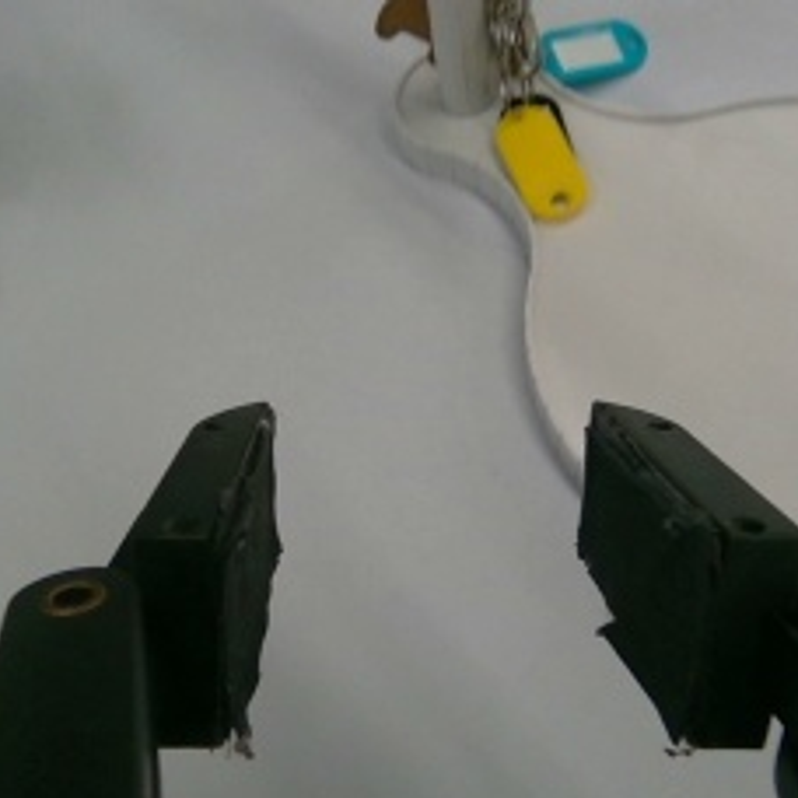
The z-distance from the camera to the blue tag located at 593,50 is 0.292 meters.
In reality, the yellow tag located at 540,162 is 0.022 meters wide.
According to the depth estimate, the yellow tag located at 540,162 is 0.266 meters from the camera.
